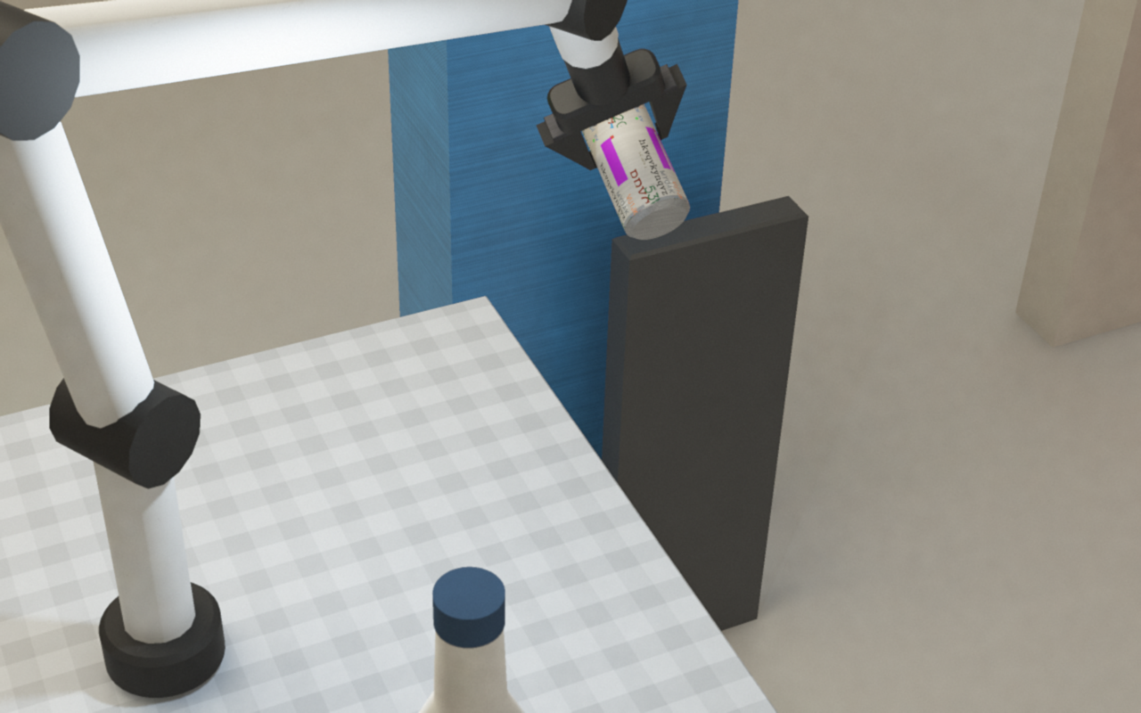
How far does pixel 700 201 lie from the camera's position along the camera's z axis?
2.087 meters

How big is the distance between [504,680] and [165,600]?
352 millimetres

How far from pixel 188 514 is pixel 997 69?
2.797 metres

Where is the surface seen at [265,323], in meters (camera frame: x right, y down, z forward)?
(-0.502, -0.055, 2.913)

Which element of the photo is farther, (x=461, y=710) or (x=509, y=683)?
(x=509, y=683)

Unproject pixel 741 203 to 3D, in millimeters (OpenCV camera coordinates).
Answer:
(311, -279, 3228)

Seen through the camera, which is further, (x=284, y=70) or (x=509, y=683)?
(x=284, y=70)

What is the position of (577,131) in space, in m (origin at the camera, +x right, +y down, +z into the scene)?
(0.005, -0.164, 1.292)

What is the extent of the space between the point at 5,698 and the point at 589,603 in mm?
361

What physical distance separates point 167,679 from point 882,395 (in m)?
1.905

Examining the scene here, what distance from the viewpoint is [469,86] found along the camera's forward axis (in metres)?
1.854

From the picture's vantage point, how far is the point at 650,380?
205.0 centimetres

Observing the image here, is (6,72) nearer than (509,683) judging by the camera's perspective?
Yes

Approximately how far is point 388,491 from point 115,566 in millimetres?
236

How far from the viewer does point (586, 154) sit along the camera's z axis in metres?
1.348

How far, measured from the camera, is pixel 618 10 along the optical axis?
1.159 metres

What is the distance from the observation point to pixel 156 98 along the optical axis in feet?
11.396

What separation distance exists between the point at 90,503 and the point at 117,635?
16.4cm

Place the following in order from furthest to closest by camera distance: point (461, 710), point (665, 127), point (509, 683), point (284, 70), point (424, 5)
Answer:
point (284, 70)
point (665, 127)
point (509, 683)
point (424, 5)
point (461, 710)

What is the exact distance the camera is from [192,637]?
105.6 cm

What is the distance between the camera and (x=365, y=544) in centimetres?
117.0

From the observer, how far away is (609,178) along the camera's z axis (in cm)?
135.8

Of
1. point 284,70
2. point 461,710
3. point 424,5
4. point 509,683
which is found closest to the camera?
point 461,710
